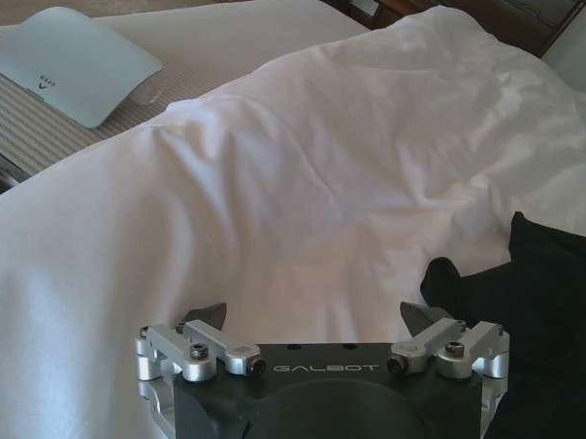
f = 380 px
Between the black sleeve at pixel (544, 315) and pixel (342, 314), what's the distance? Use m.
Approximately 0.147m.
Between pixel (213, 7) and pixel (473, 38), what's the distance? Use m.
Approximately 0.776m.
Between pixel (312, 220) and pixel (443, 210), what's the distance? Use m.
Approximately 0.150m.
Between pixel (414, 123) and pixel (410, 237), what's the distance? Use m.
Approximately 0.216m.
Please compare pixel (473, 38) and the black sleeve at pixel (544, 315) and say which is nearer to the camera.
The black sleeve at pixel (544, 315) is closest.
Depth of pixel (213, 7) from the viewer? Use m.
I'd estimate 1.016m.
